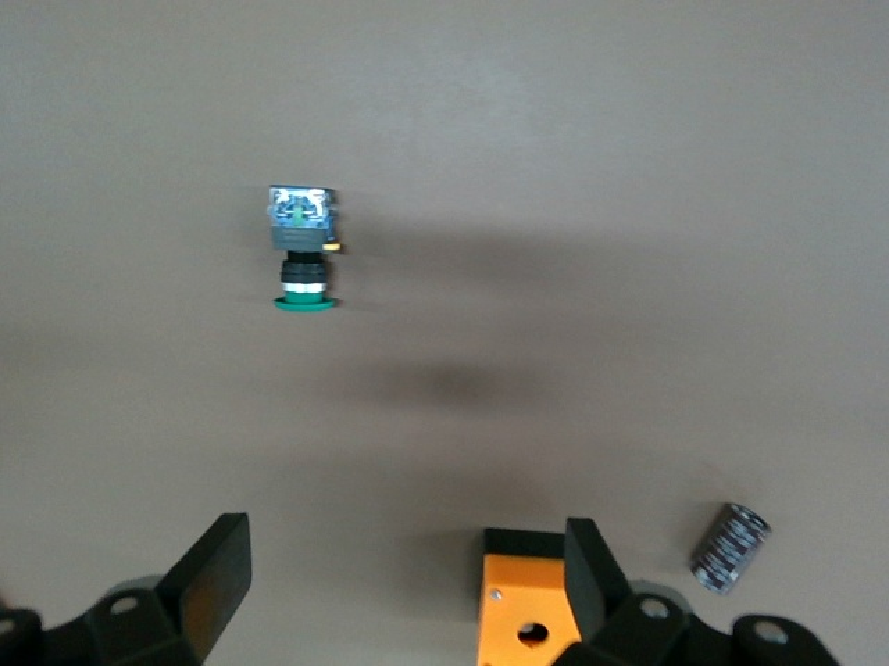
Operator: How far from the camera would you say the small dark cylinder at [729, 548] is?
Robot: 0.392 m.
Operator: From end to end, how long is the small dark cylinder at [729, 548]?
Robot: 0.067 m.
